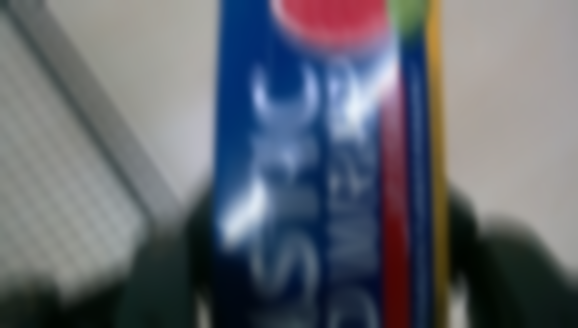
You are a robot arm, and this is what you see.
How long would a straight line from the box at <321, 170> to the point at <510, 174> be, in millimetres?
approx. 286 millimeters
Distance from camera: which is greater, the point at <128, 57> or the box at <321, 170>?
the point at <128, 57>
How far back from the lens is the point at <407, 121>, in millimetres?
approx. 70 millimeters
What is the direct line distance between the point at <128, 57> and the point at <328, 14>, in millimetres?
approx. 226 millimeters
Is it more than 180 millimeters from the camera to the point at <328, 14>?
no
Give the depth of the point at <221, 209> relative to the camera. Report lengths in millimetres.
approx. 69 millimeters
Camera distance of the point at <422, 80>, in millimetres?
approx. 70 millimeters
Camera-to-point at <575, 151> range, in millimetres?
approx. 283 millimeters
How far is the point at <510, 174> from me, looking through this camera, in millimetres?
approx. 274 millimeters
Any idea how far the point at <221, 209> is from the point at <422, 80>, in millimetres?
approx. 56 millimeters
